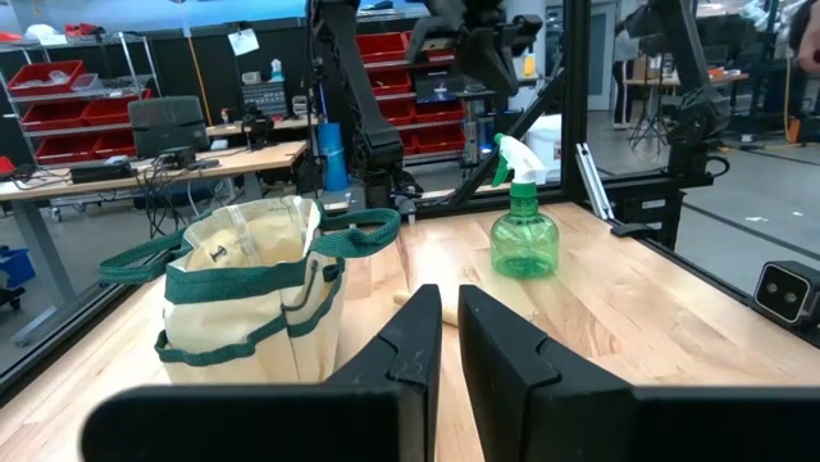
Suppose a camera move to centre the bag at (254, 280) is too large. Which side of centre will the bag at (254, 280) end up on, right or left?
=> Right
Fill the blank with left or right so the sentence is correct for the camera view: 'The gripper is not to the ___ of the bottle at (525, 230).'
=> Right
